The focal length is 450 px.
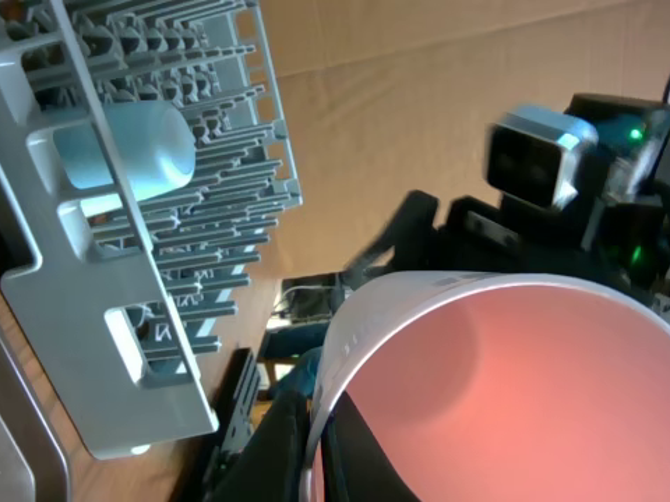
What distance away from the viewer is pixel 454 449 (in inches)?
5.30

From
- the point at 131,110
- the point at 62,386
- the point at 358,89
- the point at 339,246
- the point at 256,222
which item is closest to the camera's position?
the point at 131,110

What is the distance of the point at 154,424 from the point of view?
1.018 feet

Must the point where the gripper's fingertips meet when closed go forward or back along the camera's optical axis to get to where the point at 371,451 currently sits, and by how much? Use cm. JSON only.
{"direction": "back", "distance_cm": 2.9}

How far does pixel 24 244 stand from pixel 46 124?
0.07m

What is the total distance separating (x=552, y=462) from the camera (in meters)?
0.12

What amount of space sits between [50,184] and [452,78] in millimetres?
746

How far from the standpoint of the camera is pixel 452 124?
2.820ft

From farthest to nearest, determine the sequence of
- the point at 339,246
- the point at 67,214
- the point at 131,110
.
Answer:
the point at 339,246 → the point at 131,110 → the point at 67,214

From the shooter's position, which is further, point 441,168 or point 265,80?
point 441,168

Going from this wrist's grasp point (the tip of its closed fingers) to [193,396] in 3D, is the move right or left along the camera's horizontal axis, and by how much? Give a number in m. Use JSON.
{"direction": "left", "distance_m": 0.089}

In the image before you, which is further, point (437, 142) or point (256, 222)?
point (437, 142)

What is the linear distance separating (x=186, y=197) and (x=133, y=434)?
0.595 ft

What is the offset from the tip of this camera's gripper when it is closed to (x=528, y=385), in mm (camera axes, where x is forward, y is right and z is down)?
(33, 60, 3)

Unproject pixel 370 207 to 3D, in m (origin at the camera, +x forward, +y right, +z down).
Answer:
(0.930, 0.070, -0.089)

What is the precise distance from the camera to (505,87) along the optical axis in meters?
0.83

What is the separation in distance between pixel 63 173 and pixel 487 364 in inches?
9.26

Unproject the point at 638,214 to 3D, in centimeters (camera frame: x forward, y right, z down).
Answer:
(28.7, 18.6, -2.3)

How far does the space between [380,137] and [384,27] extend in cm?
19.1

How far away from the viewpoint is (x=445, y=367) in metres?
0.14

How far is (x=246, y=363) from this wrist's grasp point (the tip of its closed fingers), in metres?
0.57

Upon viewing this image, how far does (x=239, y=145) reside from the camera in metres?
0.55

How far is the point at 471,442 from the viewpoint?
13.5cm

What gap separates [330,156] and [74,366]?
67.7 cm

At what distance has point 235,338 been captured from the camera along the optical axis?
25.40 inches

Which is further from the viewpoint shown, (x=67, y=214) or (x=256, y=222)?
(x=256, y=222)

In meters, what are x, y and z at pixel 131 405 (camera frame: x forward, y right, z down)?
(0.303, -0.140, 0.106)
